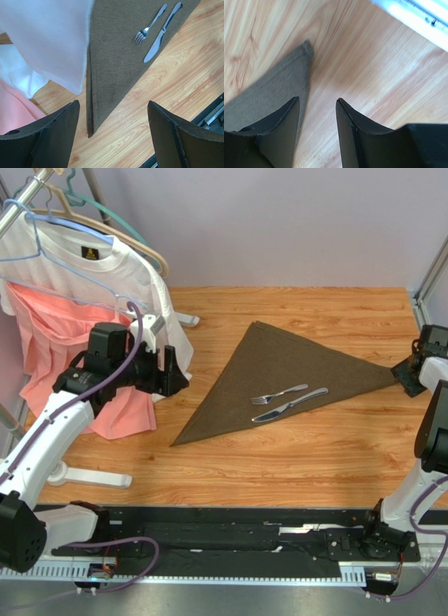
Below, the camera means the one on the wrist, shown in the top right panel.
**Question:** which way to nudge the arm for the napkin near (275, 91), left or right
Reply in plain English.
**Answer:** To line up with the napkin near (275, 91), the gripper must shift left.

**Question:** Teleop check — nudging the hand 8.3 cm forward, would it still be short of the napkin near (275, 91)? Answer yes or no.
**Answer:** No

